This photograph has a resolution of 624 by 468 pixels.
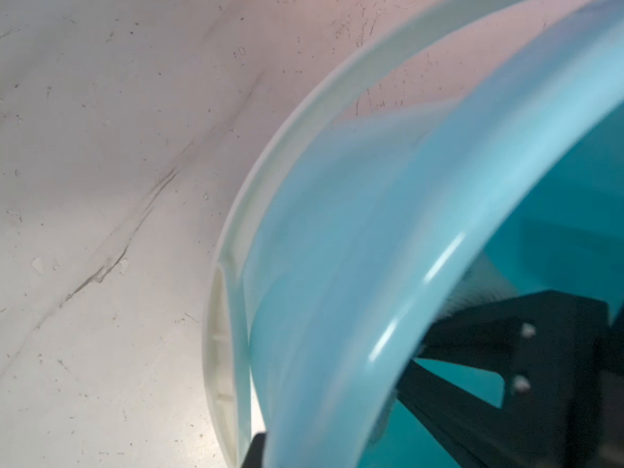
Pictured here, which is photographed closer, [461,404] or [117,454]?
[461,404]

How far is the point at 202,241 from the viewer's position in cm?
27.5

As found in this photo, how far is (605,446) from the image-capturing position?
8.7 centimetres

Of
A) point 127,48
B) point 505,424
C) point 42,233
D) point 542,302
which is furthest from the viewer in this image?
point 127,48

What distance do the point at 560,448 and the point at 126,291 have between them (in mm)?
264

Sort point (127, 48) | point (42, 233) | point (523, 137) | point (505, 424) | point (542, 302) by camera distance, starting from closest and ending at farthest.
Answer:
point (523, 137), point (505, 424), point (542, 302), point (42, 233), point (127, 48)

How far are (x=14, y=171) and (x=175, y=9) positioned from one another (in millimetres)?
163

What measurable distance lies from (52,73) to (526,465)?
0.339 metres

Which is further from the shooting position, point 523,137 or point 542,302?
point 542,302

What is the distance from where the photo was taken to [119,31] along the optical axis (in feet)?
0.878

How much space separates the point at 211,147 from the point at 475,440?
0.814 ft

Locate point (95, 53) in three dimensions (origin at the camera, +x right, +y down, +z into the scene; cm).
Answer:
(-16.1, -12.4, 26.2)

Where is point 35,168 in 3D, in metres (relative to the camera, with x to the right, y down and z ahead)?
(-0.197, -0.044, 0.247)

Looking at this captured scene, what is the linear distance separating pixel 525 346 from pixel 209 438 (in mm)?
240

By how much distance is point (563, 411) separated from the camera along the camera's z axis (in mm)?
109

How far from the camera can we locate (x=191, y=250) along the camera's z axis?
0.273 metres

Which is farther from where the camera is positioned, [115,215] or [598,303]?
[115,215]

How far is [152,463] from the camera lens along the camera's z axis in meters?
0.257

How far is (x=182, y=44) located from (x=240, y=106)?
61mm

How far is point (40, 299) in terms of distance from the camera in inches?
9.58

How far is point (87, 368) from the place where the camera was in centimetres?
24.9

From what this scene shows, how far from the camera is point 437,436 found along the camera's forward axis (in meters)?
0.138

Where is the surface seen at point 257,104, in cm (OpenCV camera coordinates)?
(-4.5, -9.8, 29.3)
